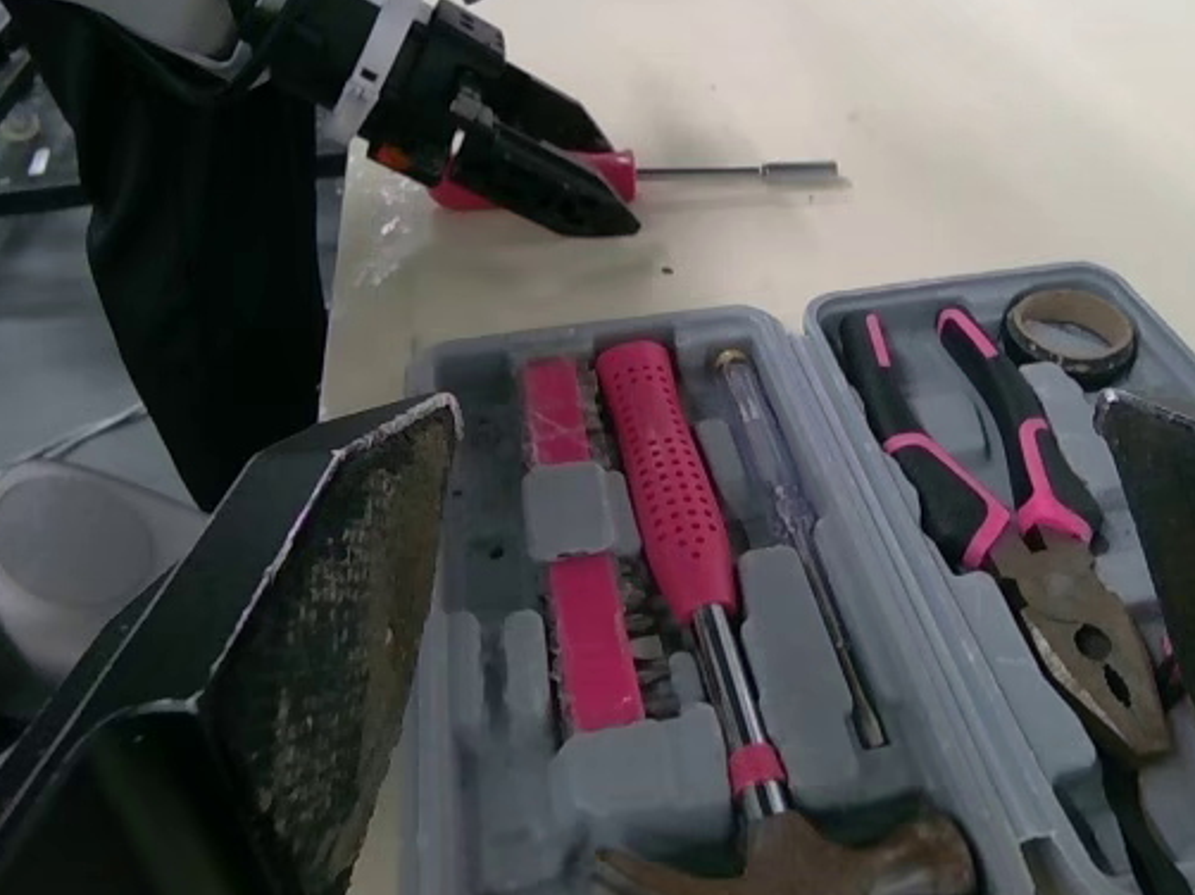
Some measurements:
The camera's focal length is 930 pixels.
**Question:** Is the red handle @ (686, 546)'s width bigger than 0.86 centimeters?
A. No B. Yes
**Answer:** B

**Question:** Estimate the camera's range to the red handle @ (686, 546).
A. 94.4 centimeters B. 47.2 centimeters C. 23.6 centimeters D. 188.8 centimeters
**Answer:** C

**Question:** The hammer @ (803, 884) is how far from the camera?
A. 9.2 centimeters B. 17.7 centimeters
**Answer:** B

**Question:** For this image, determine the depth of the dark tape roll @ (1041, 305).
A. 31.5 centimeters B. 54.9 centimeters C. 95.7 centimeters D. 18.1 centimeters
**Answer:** A

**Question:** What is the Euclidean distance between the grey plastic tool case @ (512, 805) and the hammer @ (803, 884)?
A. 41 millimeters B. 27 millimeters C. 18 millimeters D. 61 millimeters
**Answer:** D

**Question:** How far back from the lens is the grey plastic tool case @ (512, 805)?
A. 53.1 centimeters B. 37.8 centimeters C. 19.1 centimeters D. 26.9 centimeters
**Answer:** C

